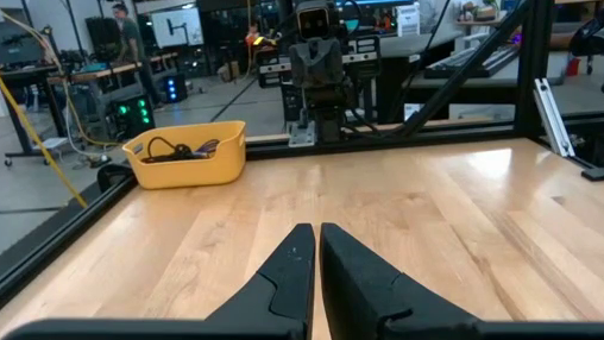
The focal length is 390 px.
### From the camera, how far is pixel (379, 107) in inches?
43.1 in

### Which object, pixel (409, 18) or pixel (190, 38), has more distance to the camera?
pixel (190, 38)

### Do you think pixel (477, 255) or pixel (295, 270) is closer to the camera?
pixel (295, 270)

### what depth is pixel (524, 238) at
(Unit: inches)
16.6 in

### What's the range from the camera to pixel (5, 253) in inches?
86.1 in

